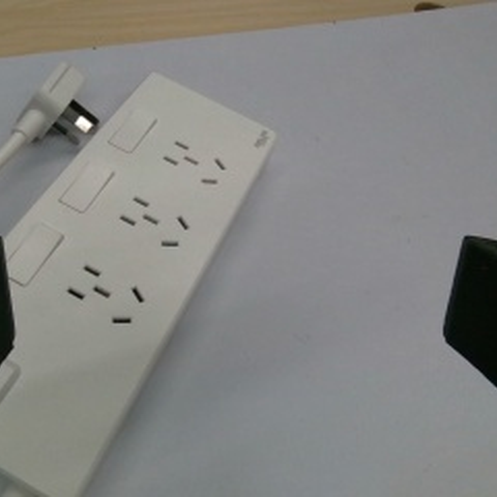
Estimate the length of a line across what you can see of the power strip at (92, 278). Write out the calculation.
Physical span: about 8.4 cm
Edges: (11, 234), (174, 323)
Span in the image = sqrt((174 - 11)^2 + (323 - 234)^2) = 186 px
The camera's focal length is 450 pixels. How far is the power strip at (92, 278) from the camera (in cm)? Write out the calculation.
Distance = focal length * physical span / span in the image = 450 * 8.4 / 186 = 20.3 cm
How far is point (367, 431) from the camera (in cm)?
21.1
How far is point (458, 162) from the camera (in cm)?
31.1
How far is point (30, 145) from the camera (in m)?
0.255
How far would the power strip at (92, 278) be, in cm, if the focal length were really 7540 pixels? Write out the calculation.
Distance = focal length * physical span / span in the image = 7540 * 8.4 / 186 = 340.5 cm
